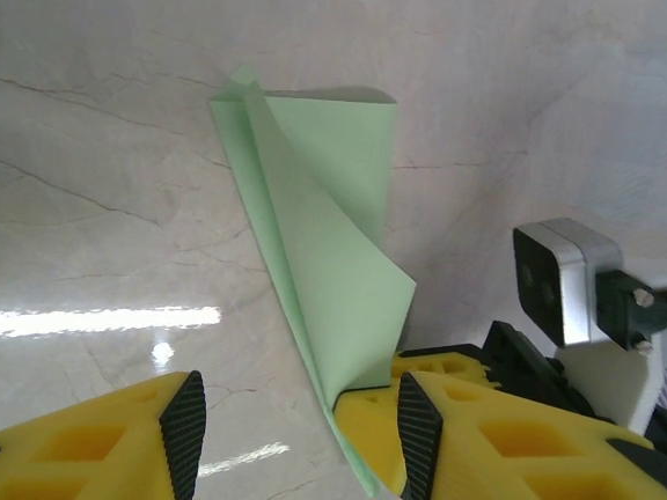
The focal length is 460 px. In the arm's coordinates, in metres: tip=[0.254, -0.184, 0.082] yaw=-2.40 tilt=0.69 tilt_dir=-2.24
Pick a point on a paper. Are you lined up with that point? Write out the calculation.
Paper: at (309, 159)
Going straight down, the gripper lands at: (165, 281)
Error right in the picture: about 0.055 m
Error up in the picture: about 0.031 m
Picture right, in the arm's axes = (cos(yaw), sin(yaw)) = (cos(-2.40), sin(-2.40)) = (-0.737, -0.675)
Picture up, in the arm's axes = (-sin(yaw), cos(yaw)) = (0.675, -0.737)
Move = error right * picture right + error up * picture up = 0.055 * (-0.737, -0.675) + 0.031 * (0.675, -0.737) = (-0.020, -0.060) m
Goal = tip + move = (0.254, -0.184) + (-0.020, -0.060) = (0.234, -0.244) m
Length of the move = sqrt((-0.020)^2 + (-0.060)^2) = 0.063 m
Lined up (within 0.02 m)? 0.063 >= 0.02, so no
